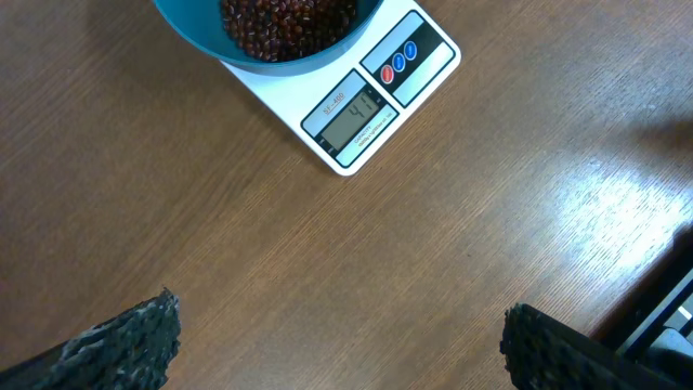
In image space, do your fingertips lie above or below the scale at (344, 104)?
below

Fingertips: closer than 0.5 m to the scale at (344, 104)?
yes

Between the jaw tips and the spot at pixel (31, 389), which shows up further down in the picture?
the spot at pixel (31, 389)

